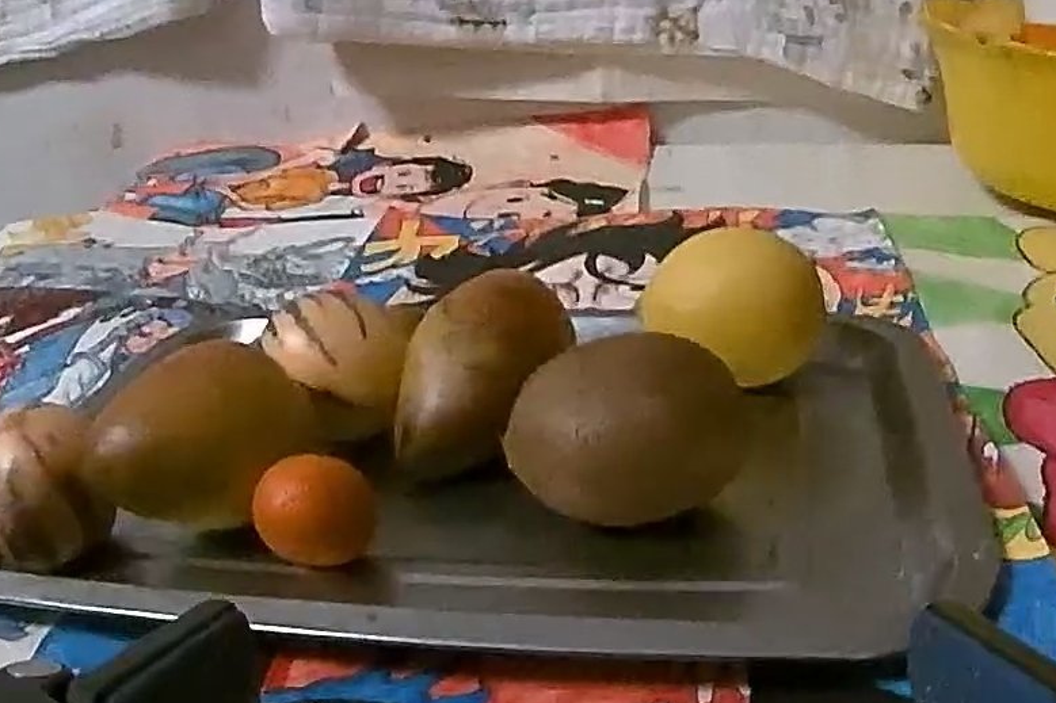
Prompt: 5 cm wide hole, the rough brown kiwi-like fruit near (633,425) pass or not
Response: No

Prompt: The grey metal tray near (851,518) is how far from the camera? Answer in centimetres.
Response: 27.0

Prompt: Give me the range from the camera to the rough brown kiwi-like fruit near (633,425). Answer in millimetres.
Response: 258

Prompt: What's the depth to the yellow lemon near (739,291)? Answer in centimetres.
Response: 32.8

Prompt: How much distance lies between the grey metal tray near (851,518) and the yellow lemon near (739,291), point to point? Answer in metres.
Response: 0.090

